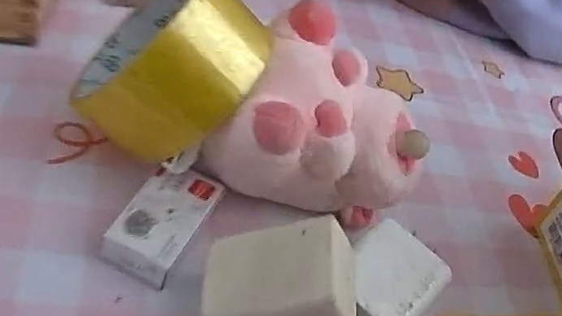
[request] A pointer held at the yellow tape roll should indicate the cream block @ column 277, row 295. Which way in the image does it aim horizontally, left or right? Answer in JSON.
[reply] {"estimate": "right"}
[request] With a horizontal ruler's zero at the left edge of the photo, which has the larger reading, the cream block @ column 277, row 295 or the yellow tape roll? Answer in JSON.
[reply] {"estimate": "the cream block"}
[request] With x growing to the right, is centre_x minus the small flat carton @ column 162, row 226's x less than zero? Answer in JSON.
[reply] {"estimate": "no"}
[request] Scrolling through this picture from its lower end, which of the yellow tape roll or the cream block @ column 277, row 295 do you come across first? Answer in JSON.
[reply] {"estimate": "the cream block"}
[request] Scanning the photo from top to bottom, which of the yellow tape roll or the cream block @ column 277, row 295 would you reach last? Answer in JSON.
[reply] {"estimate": "the cream block"}
